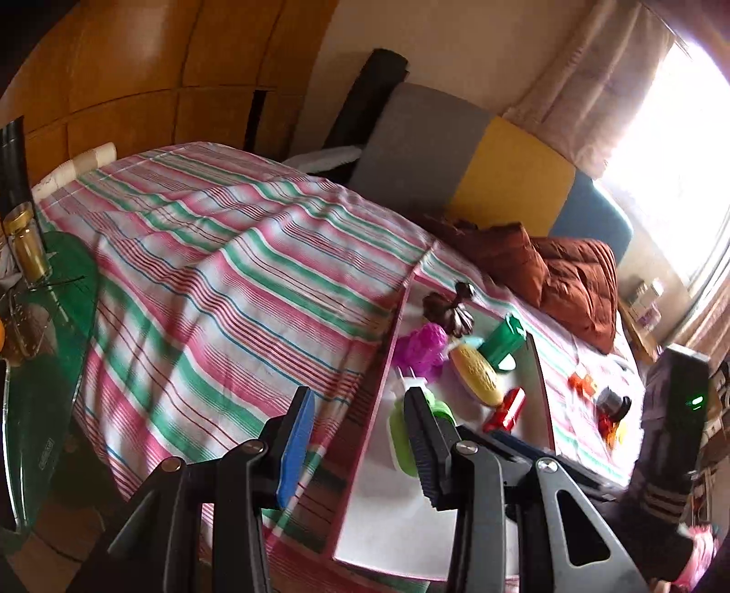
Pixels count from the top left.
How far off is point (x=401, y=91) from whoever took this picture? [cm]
Roughly 79 cm from the viewpoint.

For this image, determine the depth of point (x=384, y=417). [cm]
About 22 cm from the camera.

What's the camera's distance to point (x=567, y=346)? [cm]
Close to 42 cm.

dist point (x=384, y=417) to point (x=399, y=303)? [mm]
It comes to 123 mm.

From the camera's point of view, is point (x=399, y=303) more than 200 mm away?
Yes.

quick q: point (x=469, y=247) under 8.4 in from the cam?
No.

